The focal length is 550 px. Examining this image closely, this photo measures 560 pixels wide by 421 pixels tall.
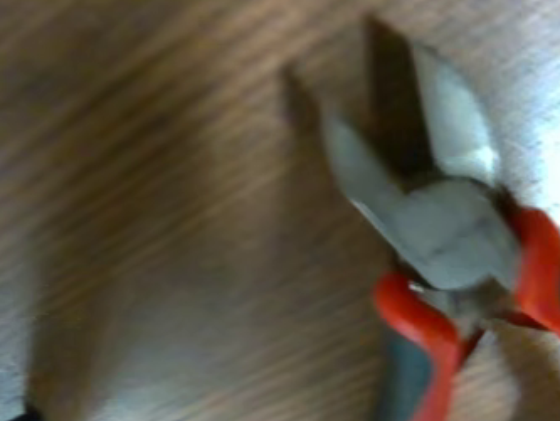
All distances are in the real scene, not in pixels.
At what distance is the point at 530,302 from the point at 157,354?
57 mm

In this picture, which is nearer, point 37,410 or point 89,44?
point 89,44

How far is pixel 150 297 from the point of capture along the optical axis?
8.3 cm

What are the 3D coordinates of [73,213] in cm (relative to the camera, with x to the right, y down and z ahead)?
(-2.9, 0.0, 7.8)

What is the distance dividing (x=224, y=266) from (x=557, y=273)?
4.5 centimetres

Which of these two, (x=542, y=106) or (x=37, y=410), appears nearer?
(x=542, y=106)

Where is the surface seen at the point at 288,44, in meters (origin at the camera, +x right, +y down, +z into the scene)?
(0.001, -0.020, 0.068)

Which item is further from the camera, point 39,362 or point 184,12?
point 39,362

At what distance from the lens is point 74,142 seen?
0.243 ft

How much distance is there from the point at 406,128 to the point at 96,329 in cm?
5.6

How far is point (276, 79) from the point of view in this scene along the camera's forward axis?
0.070 metres

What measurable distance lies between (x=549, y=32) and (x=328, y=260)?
41mm

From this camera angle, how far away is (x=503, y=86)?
69mm

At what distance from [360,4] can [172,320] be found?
5.3cm

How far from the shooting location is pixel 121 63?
0.070 meters

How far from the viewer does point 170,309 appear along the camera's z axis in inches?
3.31

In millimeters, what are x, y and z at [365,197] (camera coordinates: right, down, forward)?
(10, -1, 65)

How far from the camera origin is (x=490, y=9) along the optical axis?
0.065 meters

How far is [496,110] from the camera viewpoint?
0.230 feet

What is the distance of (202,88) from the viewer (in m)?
0.070

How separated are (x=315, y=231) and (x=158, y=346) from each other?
0.032m
